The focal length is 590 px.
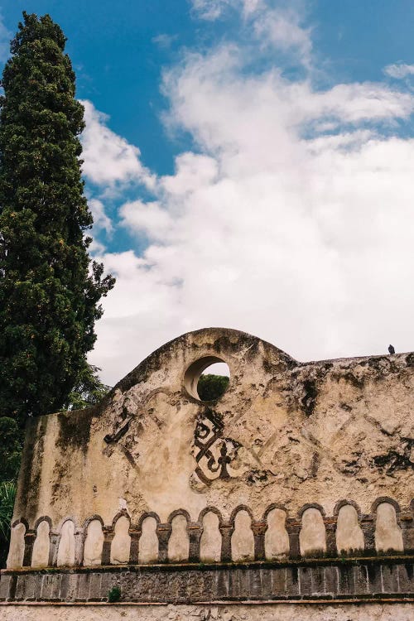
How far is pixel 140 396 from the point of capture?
720cm

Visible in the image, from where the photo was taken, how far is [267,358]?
6605 mm

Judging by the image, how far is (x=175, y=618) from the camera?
5891 millimetres

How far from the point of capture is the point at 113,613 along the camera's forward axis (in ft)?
20.3

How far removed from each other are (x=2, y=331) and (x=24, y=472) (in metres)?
2.85

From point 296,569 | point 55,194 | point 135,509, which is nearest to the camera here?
point 296,569

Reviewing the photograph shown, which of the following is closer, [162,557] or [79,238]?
[162,557]

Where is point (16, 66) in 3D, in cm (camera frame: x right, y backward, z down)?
(-382, -1176, -488)

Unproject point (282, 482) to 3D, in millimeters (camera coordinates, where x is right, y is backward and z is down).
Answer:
(774, -6004, 1756)

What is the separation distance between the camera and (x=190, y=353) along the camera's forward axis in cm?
705

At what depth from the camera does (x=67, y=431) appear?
748cm

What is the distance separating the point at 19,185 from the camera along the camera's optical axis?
1059cm

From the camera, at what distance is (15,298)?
959cm

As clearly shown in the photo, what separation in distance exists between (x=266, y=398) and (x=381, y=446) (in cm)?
133

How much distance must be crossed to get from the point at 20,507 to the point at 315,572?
153 inches

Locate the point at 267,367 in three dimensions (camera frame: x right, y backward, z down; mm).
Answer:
(671, -6566, 634)

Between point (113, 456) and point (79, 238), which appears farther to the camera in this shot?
point (79, 238)

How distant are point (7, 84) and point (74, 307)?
5.13 metres

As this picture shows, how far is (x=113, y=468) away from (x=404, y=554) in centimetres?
335

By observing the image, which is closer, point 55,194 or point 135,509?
point 135,509

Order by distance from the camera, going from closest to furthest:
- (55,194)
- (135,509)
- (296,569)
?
(296,569) < (135,509) < (55,194)

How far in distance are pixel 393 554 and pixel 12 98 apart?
405 inches

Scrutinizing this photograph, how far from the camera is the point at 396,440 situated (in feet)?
18.6
